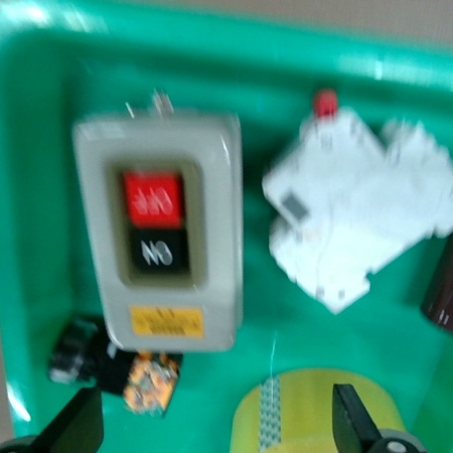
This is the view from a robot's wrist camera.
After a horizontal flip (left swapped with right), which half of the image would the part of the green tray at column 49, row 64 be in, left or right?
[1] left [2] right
2
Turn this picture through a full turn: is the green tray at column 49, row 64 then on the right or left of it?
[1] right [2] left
2
